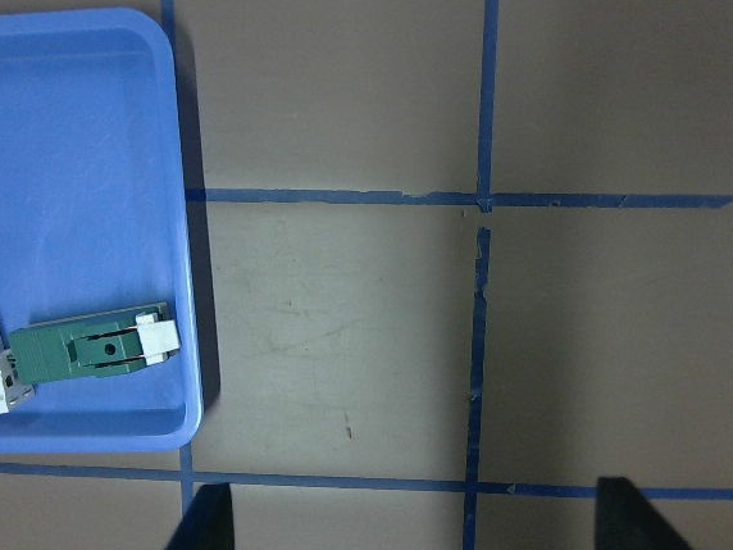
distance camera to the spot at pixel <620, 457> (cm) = 48.5
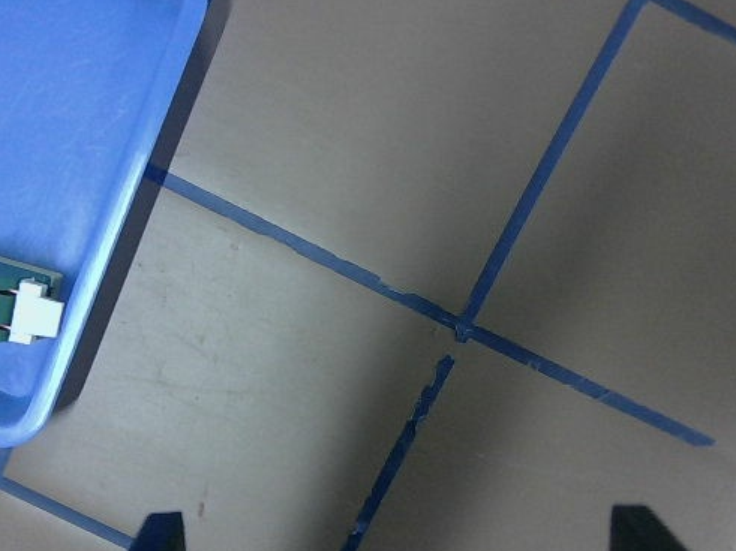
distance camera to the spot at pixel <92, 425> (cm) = 48.0
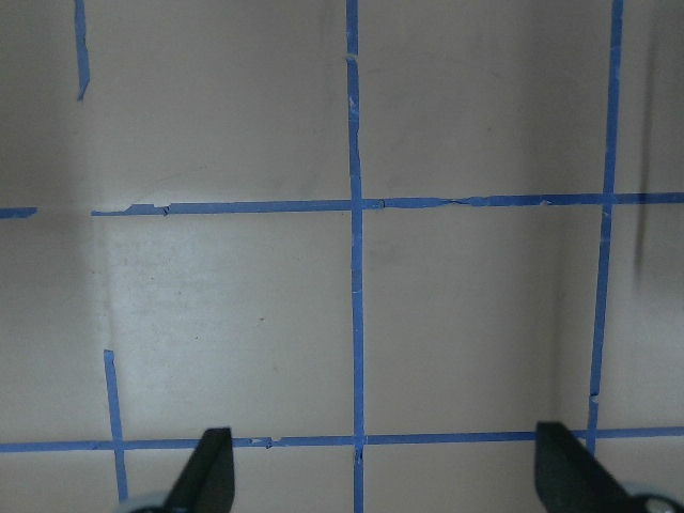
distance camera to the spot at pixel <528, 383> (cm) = 50.1
